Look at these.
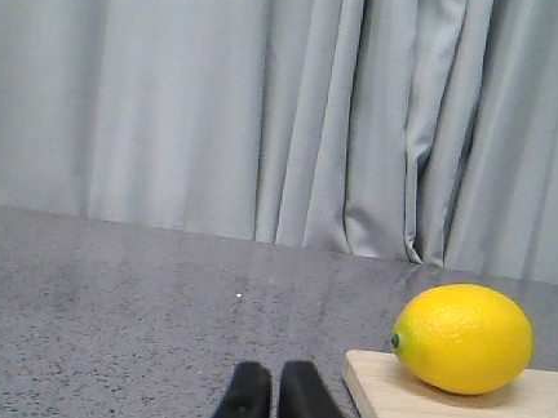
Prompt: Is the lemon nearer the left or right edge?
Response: right

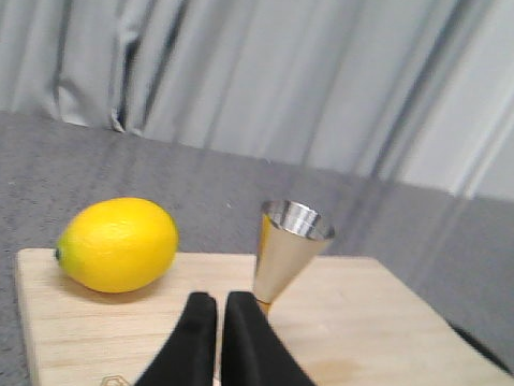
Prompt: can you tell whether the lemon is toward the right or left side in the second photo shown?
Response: left

